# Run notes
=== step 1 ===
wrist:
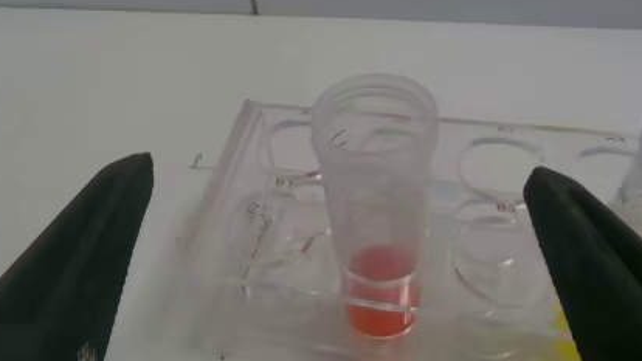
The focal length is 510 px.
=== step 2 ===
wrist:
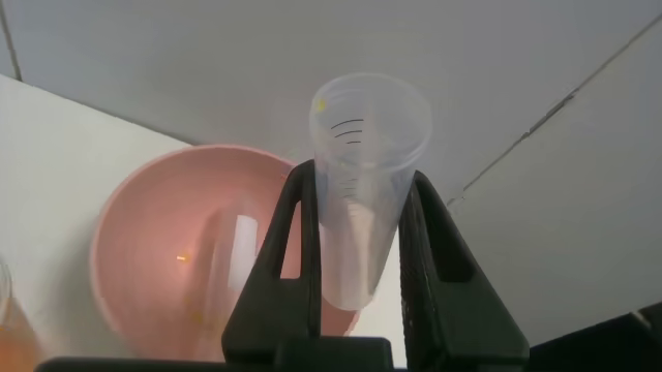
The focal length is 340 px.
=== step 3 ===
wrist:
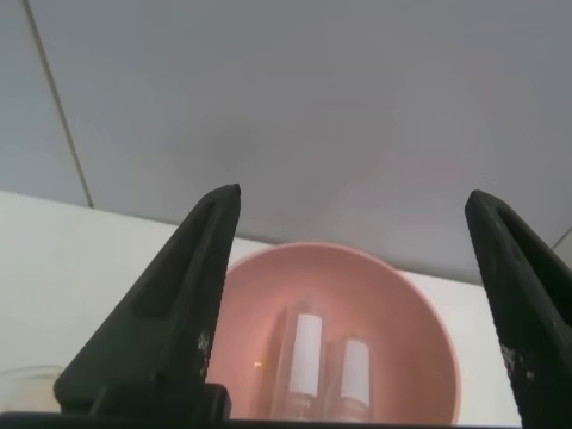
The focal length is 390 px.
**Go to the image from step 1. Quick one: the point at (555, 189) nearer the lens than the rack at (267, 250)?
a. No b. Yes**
b. Yes

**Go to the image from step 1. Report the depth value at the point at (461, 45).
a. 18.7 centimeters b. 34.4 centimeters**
b. 34.4 centimeters

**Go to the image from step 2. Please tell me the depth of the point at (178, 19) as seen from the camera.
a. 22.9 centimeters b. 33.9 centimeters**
a. 22.9 centimeters

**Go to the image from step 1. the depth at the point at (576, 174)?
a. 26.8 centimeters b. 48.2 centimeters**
a. 26.8 centimeters

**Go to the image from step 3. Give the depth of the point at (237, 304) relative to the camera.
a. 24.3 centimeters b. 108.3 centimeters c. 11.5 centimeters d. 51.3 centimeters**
a. 24.3 centimeters

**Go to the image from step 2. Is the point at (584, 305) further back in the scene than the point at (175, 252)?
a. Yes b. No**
a. Yes

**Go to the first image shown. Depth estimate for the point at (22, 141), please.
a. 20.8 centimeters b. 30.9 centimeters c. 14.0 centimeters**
b. 30.9 centimeters

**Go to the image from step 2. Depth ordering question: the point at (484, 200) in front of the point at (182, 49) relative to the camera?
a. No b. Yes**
a. No

